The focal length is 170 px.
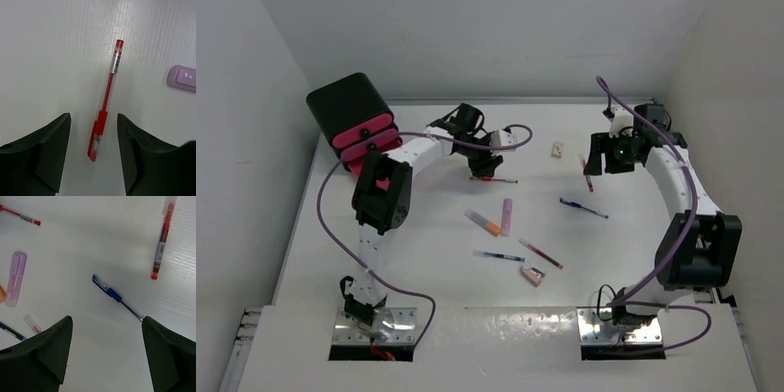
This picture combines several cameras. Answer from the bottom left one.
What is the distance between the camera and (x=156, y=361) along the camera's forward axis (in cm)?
10.4

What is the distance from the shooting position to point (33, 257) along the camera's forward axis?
33.3cm

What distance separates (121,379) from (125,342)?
0.08 metres

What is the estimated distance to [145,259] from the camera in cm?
26.8

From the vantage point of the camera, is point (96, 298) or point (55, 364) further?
point (96, 298)

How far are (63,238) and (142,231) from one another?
138mm

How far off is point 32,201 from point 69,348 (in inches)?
11.31

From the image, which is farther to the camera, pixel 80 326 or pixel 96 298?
pixel 80 326

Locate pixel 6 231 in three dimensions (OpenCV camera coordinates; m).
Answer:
(-0.178, -0.122, 0.339)

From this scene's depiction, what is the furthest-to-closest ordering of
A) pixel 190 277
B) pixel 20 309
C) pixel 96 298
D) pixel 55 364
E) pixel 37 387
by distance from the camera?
pixel 20 309 > pixel 96 298 > pixel 190 277 > pixel 55 364 > pixel 37 387

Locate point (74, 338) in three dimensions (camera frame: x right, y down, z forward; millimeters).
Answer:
(-46, 91, 345)

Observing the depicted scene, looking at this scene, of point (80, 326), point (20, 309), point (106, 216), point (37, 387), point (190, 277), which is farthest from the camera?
point (20, 309)

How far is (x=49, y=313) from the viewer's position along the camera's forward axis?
351mm

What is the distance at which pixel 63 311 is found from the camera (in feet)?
1.11

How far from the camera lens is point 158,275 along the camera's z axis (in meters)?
0.27

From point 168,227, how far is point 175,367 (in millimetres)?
224

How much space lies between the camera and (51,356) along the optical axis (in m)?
0.10

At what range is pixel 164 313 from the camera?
27.6 centimetres

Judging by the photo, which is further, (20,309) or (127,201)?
(20,309)

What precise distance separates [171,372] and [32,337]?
7.6cm

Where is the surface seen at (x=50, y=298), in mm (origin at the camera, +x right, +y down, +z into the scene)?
(-93, 9, 341)

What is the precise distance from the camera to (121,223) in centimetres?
26.7

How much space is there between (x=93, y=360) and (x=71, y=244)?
23.0 cm
